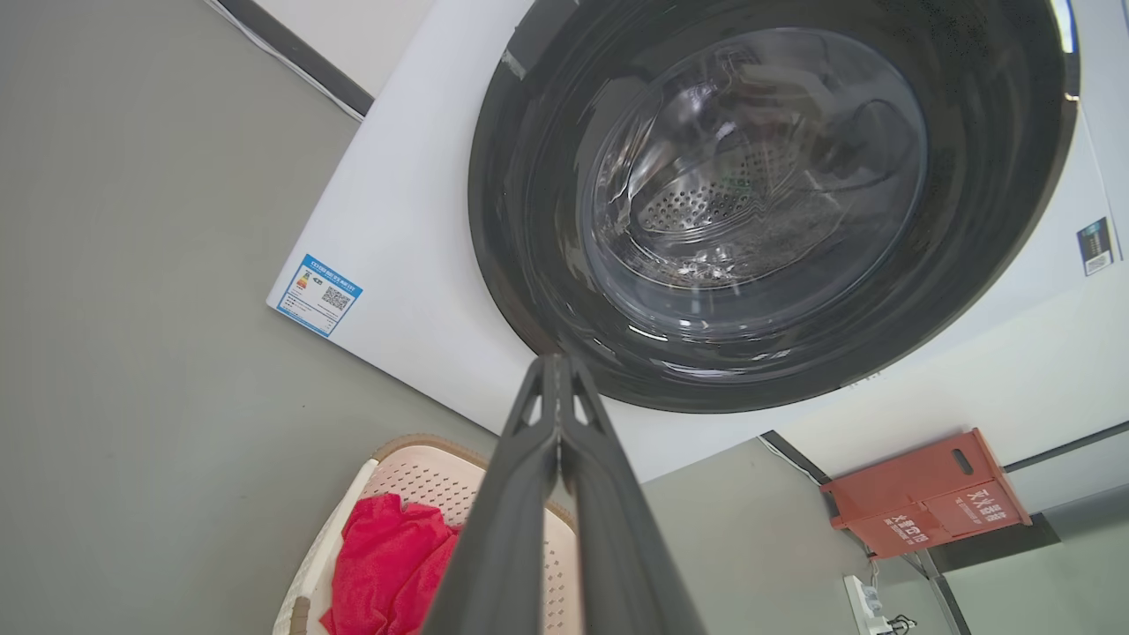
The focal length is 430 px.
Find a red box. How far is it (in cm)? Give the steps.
Pixel: (930, 496)
Endpoints: (852, 531), (1003, 475)
Span in the image = √((1003 - 852)² + (531 - 475)²) = 161 px
Physical span ≈ 39.7 cm
Depth = focal length · physical span / span in the image = 430 · 39.7 / 161 = 106.0 cm
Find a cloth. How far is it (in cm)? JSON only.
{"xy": [398, 548], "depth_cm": 41.5}
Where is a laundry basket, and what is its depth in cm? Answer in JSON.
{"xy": [421, 468], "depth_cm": 43.0}
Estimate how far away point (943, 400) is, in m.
1.074
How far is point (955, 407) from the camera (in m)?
1.088
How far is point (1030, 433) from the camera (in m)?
1.141
